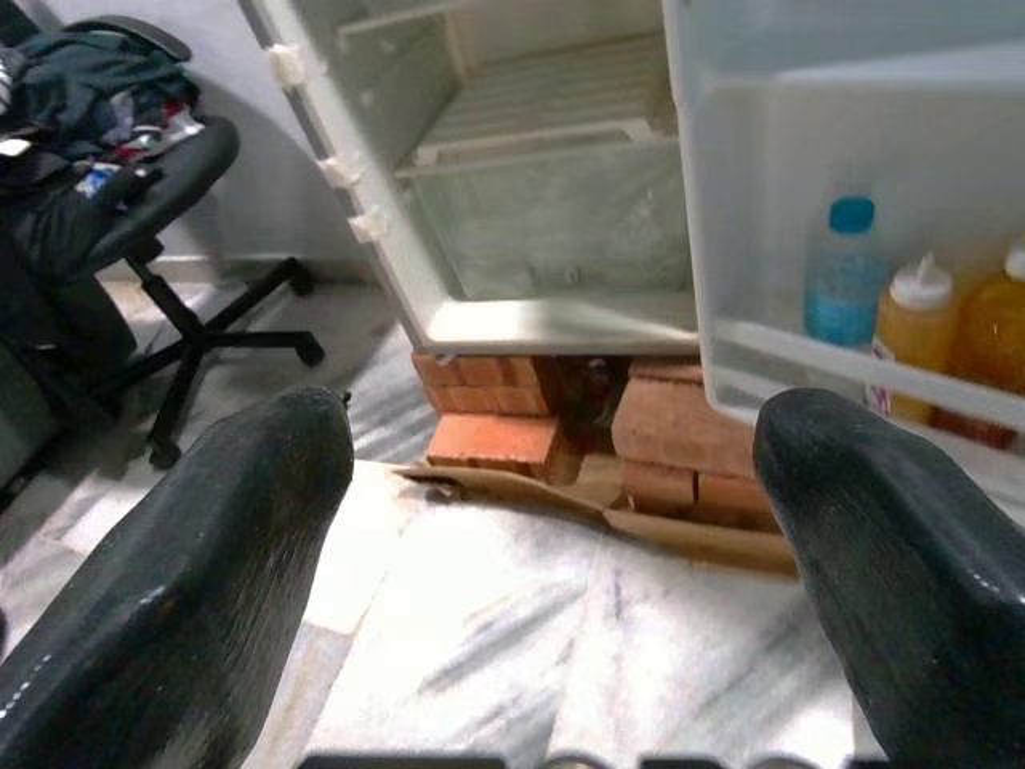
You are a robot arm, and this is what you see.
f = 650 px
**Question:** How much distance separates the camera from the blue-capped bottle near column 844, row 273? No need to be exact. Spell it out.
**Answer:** fifty-one centimetres

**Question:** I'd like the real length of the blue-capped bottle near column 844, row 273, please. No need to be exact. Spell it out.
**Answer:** twelve centimetres

